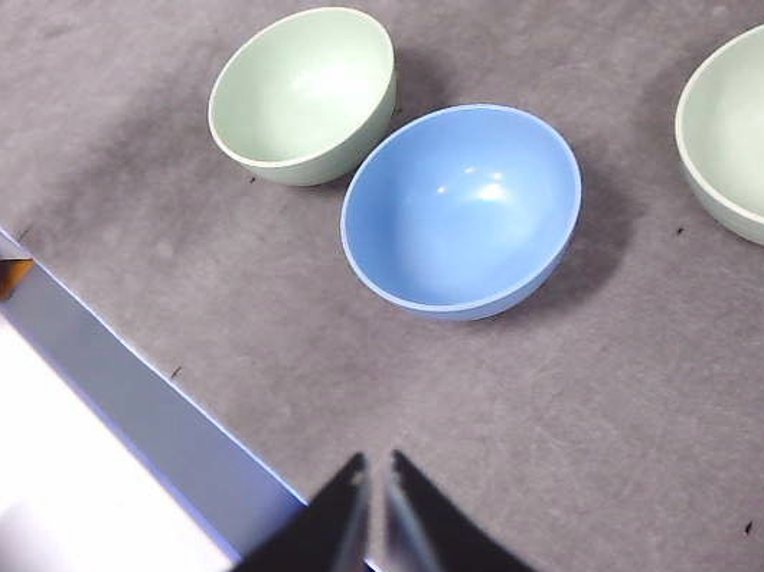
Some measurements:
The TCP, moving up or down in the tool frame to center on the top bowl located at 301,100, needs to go 7 cm up.
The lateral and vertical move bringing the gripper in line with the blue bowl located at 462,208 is 5 cm to the right and 0 cm up.
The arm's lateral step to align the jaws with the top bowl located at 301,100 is 6 cm to the left.
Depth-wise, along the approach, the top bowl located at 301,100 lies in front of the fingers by 41 cm.
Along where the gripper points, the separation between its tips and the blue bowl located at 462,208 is 31 cm.
